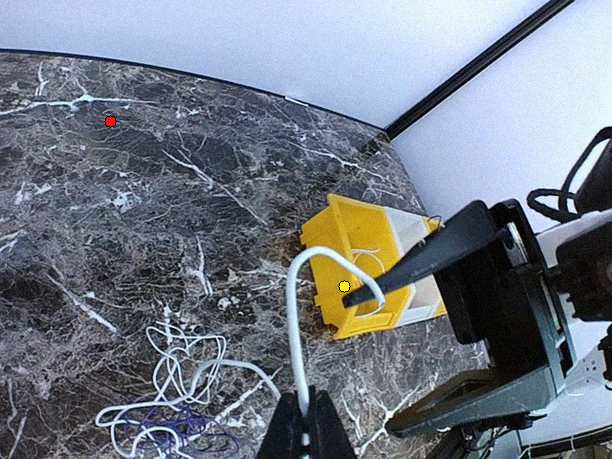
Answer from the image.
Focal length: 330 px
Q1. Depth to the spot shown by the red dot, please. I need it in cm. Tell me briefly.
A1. Looks like 35.2 centimeters.

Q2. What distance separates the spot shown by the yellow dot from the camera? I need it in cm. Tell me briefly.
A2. Somewhere near 39.5 centimeters.

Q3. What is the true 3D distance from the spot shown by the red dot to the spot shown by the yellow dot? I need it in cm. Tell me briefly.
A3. Looks like 36.0 centimeters.

